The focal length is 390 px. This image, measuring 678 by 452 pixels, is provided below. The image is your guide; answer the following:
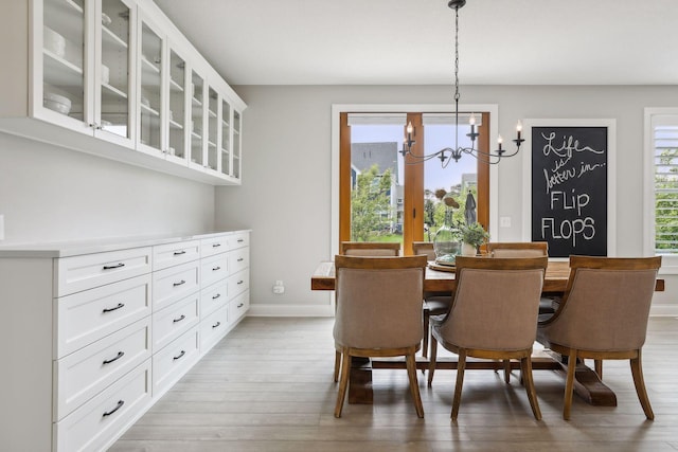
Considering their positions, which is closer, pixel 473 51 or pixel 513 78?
pixel 473 51

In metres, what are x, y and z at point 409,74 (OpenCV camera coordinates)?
(0.73, -1.57, 4.00)

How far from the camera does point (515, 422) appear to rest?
2.09 meters

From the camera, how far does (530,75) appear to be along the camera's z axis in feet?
13.2

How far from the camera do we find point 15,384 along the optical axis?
4.95 ft

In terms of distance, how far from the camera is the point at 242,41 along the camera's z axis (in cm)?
331

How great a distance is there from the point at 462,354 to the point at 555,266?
1228 mm

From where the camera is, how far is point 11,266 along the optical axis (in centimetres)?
150

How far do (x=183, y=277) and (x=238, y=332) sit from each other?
1262 mm

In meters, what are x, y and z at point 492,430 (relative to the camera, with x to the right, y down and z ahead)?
(0.80, 1.07, 2.02)

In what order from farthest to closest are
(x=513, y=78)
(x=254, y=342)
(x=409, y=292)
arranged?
(x=513, y=78)
(x=254, y=342)
(x=409, y=292)

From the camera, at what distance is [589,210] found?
4.26 meters

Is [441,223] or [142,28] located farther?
[441,223]

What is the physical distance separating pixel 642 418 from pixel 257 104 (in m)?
4.18

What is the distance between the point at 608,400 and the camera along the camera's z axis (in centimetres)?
227

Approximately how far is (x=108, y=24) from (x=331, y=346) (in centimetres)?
270

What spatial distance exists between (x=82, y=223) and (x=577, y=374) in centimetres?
319

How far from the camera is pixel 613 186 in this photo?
13.9 ft

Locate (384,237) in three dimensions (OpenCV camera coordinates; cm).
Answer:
(51, 13, 439)

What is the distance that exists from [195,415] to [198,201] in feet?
7.50

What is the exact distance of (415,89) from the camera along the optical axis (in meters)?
4.32

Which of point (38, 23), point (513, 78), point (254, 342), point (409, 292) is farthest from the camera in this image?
point (513, 78)
